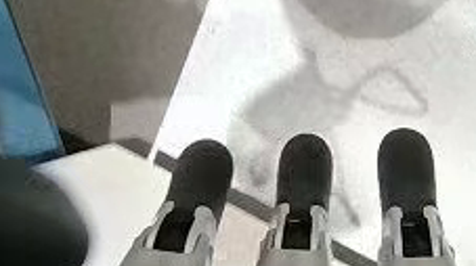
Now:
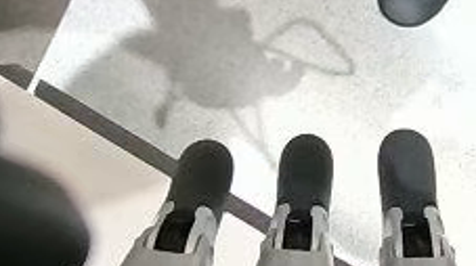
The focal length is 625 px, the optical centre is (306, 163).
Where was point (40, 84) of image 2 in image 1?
[159, 155]
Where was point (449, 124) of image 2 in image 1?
out of view
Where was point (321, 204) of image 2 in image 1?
on the gripper
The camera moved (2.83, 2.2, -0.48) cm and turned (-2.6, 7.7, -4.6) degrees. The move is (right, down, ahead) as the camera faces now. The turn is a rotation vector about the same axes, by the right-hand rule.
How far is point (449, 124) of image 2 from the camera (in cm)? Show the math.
In image 1: out of view, so can't triangulate
Depth ≈ 59.4 cm
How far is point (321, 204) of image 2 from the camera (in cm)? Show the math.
In image 1: it moves with the camera, so can't triangulate
Depth ≈ 14.2 cm
